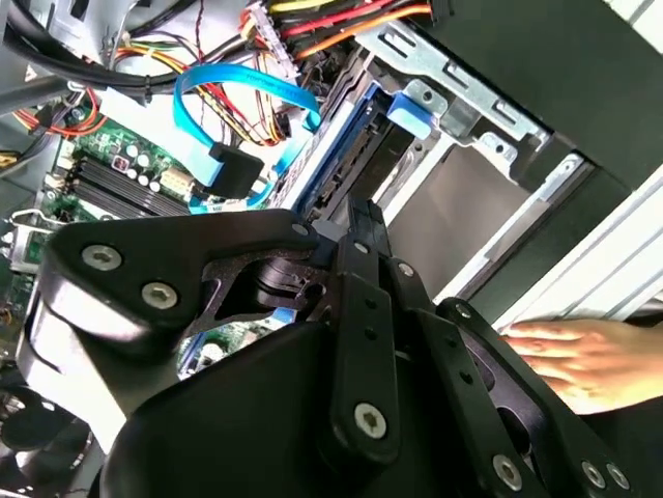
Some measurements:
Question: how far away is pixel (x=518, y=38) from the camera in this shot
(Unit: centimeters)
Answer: I'd say 12.6 cm.

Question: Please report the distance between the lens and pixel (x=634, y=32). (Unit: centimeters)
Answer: Roughly 12.6 cm.

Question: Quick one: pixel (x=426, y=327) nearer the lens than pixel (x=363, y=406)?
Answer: Nope.

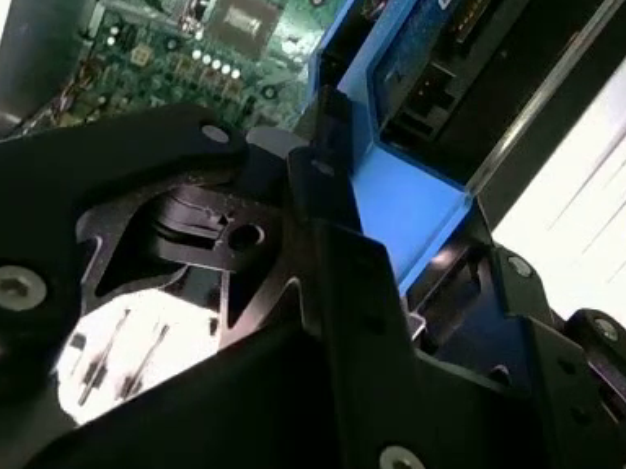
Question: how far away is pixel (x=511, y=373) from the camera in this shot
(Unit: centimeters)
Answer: I'd say 10.0 cm.

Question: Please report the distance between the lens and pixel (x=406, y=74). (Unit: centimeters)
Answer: Roughly 13.8 cm.

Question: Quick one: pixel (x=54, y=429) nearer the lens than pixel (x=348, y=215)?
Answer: Yep.

